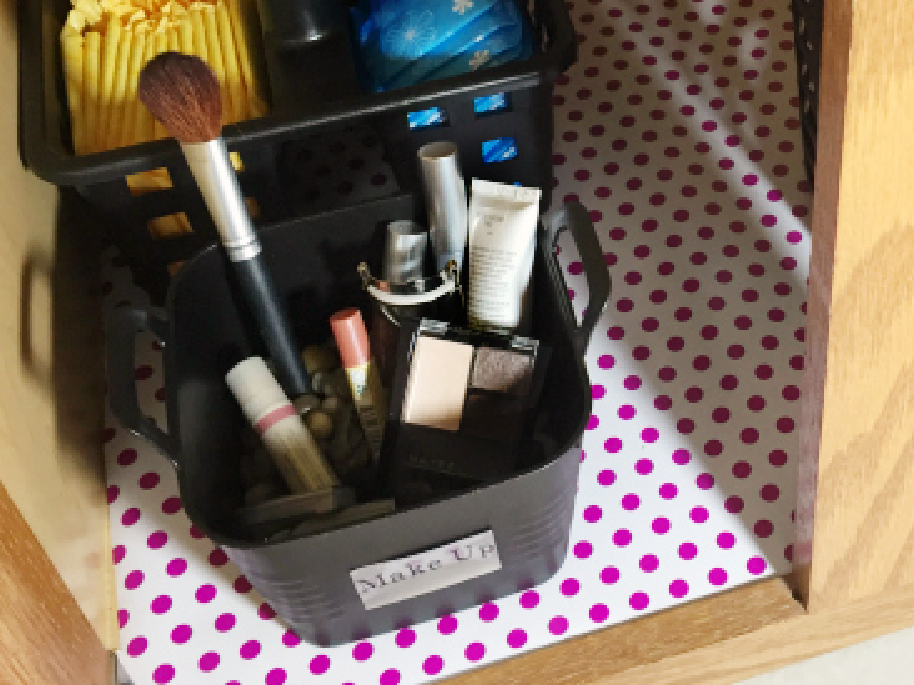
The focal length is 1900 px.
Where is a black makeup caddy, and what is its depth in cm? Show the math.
Pixel: (398, 538)
Endpoints: (108, 333), (568, 513)
Size in the image = √((568 − 108)² + (513 − 333)²) = 494 px
Real size ≈ 21.7 cm
Distance = focal length × real size ÷ size in the image = 1900 × 21.7 ÷ 494 = 83.5 cm
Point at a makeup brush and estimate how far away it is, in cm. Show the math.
Pixel: (221, 193)
Endpoints: (166, 56), (300, 393)
Size in the image = √((300 − 166)² + (393 − 56)²) = 363 px
Real size ≈ 15.3 cm
Distance = focal length × real size ÷ size in the image = 1900 × 15.3 ÷ 363 = 80.1 cm
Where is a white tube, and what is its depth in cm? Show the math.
Pixel: (500, 256)
Endpoints: (498, 328), (503, 183)
Size in the image = √((503 − 498)² + (328 − 183)²) = 145 px
Real size ≈ 6.6 cm
Distance = focal length × real size ÷ size in the image = 1900 × 6.6 ÷ 145 = 86.5 cm
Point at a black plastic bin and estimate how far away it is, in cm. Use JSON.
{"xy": [300, 68], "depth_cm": 91.3}
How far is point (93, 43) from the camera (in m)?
0.93
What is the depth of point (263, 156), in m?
0.89
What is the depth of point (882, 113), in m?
0.65
